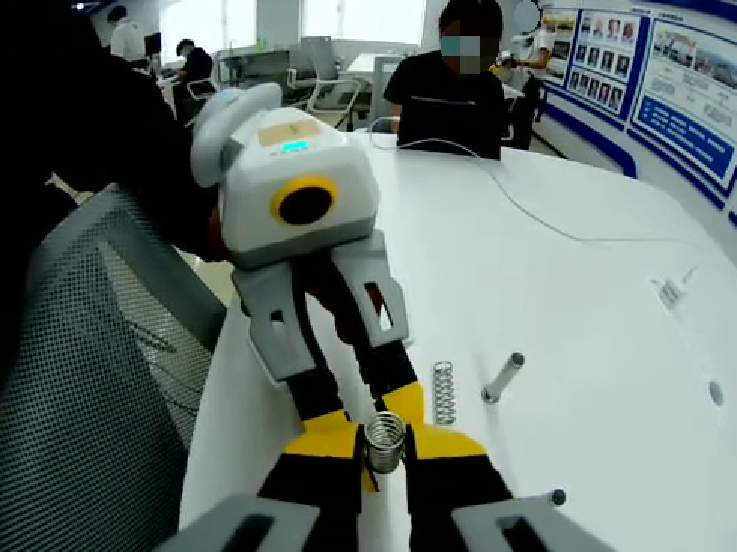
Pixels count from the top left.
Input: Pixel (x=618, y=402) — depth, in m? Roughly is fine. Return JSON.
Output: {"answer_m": 0.22}
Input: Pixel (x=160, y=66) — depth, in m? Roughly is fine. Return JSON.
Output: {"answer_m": 3.08}
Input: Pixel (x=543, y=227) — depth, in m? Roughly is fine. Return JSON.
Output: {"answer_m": 0.43}
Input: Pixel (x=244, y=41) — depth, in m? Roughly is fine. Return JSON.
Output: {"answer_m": 3.35}
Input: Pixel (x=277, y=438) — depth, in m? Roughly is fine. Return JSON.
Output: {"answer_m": 0.21}
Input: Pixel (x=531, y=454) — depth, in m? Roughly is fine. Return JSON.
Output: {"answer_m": 0.19}
